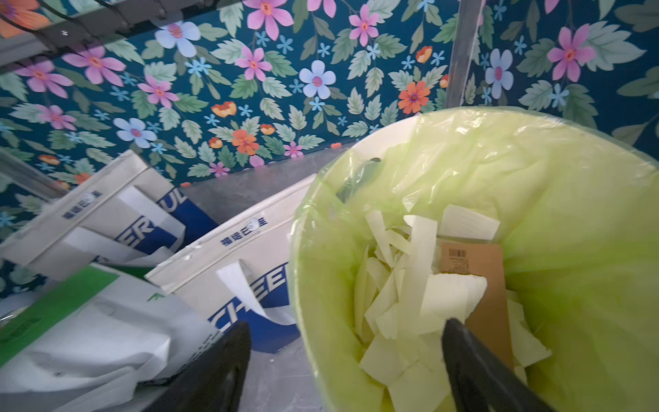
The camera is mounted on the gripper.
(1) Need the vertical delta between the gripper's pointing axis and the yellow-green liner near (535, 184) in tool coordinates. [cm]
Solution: up: 0.5 centimetres
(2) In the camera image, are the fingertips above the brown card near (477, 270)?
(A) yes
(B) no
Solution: B
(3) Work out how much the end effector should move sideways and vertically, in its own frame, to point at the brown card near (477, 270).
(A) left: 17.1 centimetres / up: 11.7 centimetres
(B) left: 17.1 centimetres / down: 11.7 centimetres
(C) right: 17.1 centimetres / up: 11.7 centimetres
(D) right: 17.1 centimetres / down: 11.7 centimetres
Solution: D
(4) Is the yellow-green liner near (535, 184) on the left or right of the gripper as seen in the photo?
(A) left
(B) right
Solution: B
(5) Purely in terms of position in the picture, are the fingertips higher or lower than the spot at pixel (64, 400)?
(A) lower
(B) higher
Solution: B
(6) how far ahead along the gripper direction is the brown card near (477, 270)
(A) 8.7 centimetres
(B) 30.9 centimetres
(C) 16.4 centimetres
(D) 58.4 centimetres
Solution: C
